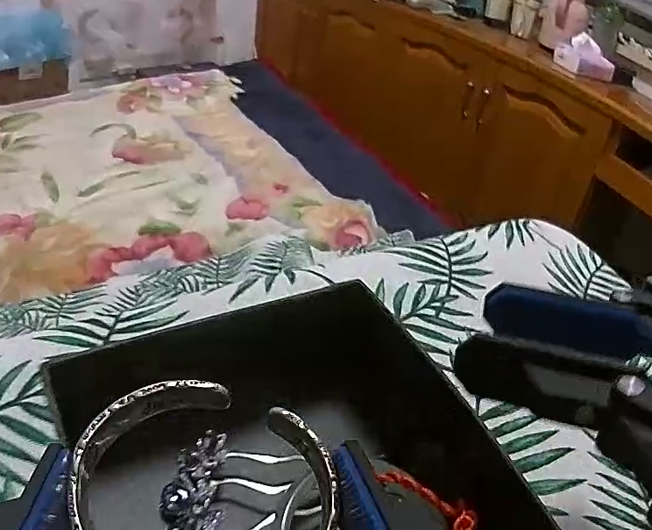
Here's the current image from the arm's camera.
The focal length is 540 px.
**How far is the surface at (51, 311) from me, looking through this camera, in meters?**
0.589 m

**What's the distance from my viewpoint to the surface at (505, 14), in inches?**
61.2 in

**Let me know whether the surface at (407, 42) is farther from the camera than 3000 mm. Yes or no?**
no

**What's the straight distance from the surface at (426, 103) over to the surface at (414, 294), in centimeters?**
136.2 cm

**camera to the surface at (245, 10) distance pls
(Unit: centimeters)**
204.9 cm

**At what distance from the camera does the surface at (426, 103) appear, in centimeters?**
154.8 cm

